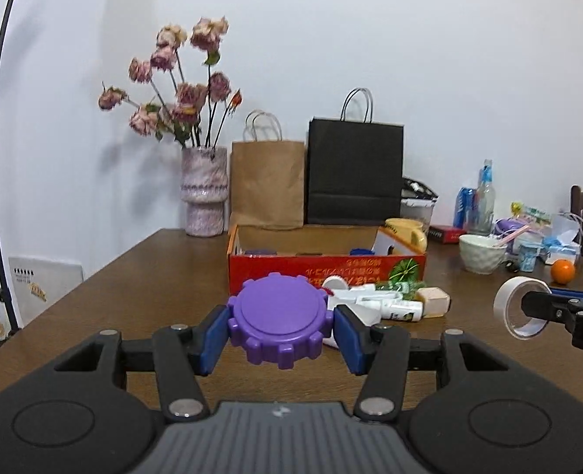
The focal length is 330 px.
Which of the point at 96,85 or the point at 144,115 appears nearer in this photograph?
the point at 144,115

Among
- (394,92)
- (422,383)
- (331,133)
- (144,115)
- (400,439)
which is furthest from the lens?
(394,92)

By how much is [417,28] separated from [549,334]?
37.23 inches

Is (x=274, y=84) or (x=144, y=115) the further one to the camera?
(x=274, y=84)

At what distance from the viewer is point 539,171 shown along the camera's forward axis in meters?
0.948

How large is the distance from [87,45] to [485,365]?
1.268 m

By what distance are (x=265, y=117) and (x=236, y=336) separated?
2.816 feet

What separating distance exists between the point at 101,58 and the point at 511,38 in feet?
4.800

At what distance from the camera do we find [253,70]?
2.859 ft

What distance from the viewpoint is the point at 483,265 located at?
0.624m

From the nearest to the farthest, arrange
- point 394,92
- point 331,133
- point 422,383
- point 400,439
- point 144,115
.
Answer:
point 400,439 < point 422,383 < point 144,115 < point 331,133 < point 394,92

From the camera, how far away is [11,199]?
933 millimetres

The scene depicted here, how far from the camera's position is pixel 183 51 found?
84.8 cm

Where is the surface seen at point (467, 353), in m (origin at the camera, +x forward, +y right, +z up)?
(0.086, 0.055, -0.036)

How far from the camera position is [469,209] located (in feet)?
3.024

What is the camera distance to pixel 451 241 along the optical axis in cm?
89.4

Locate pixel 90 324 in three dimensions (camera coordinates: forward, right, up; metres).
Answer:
(0.376, -0.276, -0.122)

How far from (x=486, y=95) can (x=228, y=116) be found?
861mm

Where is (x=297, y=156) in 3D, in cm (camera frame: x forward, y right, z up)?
(87.5, 1.6, 22.1)

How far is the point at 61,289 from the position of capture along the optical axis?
101.5 cm

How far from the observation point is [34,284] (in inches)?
39.67

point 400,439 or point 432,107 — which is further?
point 432,107

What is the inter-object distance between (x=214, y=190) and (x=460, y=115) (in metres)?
0.808
